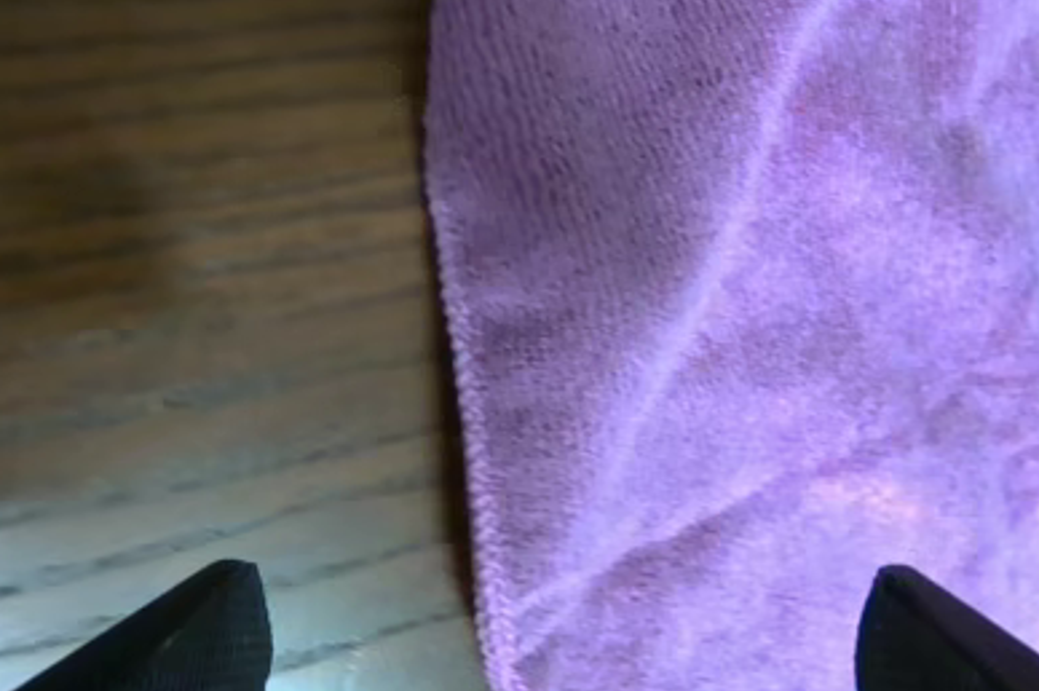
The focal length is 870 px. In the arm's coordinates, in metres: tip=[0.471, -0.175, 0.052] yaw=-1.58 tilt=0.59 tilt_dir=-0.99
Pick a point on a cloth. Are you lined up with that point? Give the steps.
Cloth: pixel (885, 70)
Going straight down, the gripper lands at: (376, 453)
Error right in the picture ≈ 0.110 m
Error up in the picture ≈ 0.069 m
Picture right, in the arm's axes = (cos(yaw), sin(yaw)) = (cos(-1.58), sin(-1.58)) = (-0.009, -1.000)
Picture up, in the arm's axes = (-sin(yaw), cos(yaw)) = (1.000, -0.009)
Move = error right · picture right + error up · picture up = 0.110 · (-0.009, -1.000) + 0.069 · (1.000, -0.009) = (0.068, -0.111) m
New position = tip + move = (0.471, -0.175) + (0.068, -0.111) = (0.539, -0.286) m
Distance to move = √(0.068² + (-0.111)²) = 0.130 m
Lined up (within 0.02 m)? 0.130 ≥ 0.02, so no
